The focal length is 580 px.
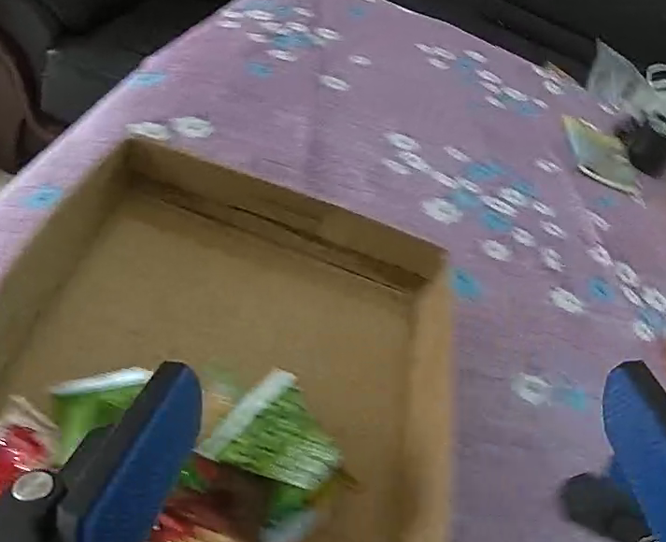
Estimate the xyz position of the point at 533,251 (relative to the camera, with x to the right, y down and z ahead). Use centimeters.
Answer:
(15.1, -1.3, 41.5)

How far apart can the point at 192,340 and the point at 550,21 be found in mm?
1412

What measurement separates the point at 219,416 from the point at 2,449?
94 millimetres

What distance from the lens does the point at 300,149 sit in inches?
16.21

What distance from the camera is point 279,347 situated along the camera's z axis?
0.960 feet

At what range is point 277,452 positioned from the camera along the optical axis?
22.0 cm

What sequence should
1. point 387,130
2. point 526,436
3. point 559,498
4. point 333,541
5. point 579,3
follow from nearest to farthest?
point 333,541, point 559,498, point 526,436, point 387,130, point 579,3

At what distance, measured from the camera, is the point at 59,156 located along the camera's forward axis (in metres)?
0.333

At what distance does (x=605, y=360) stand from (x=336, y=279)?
19.2cm

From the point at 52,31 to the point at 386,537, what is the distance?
46.21 inches

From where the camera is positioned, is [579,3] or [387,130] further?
[579,3]

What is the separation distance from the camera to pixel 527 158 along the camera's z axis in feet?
1.702

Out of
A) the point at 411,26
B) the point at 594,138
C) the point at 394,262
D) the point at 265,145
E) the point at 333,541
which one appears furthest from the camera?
the point at 411,26

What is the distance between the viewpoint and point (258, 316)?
0.301 metres

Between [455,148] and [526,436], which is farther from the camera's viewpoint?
[455,148]

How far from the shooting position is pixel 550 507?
0.271 m

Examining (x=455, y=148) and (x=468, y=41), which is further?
(x=468, y=41)

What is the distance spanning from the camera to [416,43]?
628 mm

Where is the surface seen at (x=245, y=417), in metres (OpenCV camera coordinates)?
(-0.037, 0.060, 0.231)

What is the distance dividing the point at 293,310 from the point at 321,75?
27.8cm

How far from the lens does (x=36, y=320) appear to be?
254 millimetres

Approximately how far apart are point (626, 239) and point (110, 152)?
42.5cm

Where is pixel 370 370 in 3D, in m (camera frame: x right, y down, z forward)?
(0.019, 0.053, 0.300)
